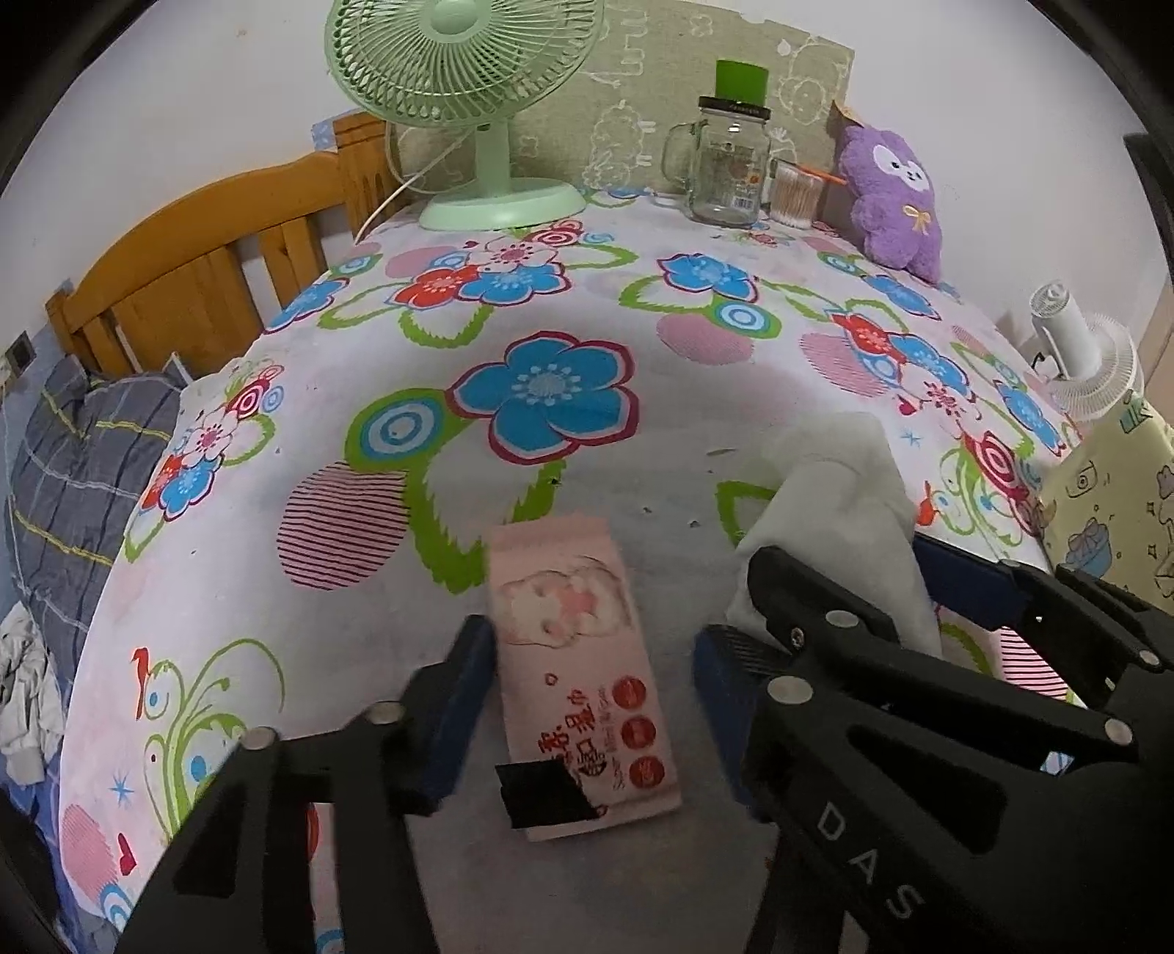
Operator: Can I get the width of the pink wipes pack?
Robot: 40 mm
Operator: Estimate the camera's range to the pink wipes pack.
Robot: 113 mm
